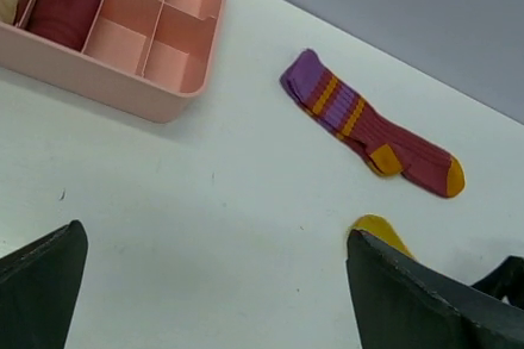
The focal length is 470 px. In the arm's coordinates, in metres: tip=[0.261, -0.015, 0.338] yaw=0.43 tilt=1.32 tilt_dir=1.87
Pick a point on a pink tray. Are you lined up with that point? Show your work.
Pink tray: at (144, 58)
Where the gripper would land if lowered straight down: (66, 329)
Gap right in the image ≈ 0.031 m
Gap up in the image ≈ 0.276 m
Image right, in the arm's axes = (cos(yaw), sin(yaw)) = (cos(0.43), sin(0.43)) = (0.909, 0.417)
Image up, in the arm's axes = (-sin(yaw), cos(yaw)) = (-0.417, 0.909)
Move = gap right × image right + gap up × image up = 0.031 × (0.909, 0.417) + 0.276 × (-0.417, 0.909) = (-0.087, 0.264) m
New position = tip + move = (0.261, -0.015) + (-0.087, 0.264) = (0.174, 0.249) m
Distance to move = √((-0.087)² + 0.264²) = 0.278 m
Lined up (within 0.02 m)? 0.278 ≥ 0.02, so no
